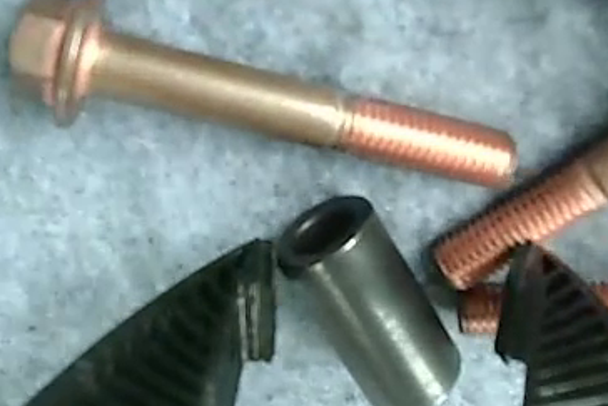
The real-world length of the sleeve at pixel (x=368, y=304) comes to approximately 3.6 centimeters.
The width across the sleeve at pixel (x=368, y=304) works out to 1.6 centimeters.
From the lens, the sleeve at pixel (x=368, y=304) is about 11.3 centimeters away.
